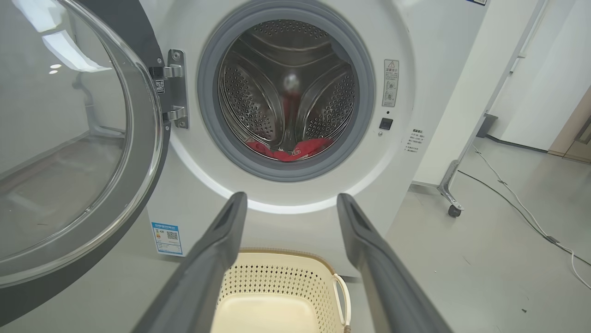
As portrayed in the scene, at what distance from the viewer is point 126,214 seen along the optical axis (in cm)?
26.9

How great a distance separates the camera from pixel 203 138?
18.00 inches

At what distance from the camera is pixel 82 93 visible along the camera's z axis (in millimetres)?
246

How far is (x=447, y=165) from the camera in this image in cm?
112.1

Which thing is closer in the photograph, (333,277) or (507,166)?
(333,277)

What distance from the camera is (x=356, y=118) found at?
430 millimetres

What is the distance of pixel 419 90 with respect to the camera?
0.387m

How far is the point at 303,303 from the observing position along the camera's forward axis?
0.558 metres

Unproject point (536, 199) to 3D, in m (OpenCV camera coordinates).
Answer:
(1.586, 0.140, 1.424)

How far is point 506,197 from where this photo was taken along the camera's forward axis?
54.32 inches

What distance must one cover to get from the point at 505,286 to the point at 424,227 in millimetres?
317

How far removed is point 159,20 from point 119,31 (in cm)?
10.8

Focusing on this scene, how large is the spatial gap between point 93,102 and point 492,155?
293.1cm

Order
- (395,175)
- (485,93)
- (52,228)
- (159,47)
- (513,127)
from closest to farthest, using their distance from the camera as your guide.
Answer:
(52,228)
(159,47)
(395,175)
(485,93)
(513,127)

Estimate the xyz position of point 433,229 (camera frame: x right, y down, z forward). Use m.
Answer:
(0.592, 0.221, 0.963)

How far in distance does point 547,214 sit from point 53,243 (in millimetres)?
2037

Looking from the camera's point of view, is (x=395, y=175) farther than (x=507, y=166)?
No

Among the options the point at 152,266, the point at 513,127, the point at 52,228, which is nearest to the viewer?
the point at 52,228

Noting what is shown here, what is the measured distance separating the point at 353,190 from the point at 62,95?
1.555ft

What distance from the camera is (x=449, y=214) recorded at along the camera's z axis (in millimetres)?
1089

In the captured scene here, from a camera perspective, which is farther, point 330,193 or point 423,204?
point 423,204

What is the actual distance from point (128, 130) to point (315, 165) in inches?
12.77

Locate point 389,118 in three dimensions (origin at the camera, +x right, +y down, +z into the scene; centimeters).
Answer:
(17.8, -11.3, 42.9)
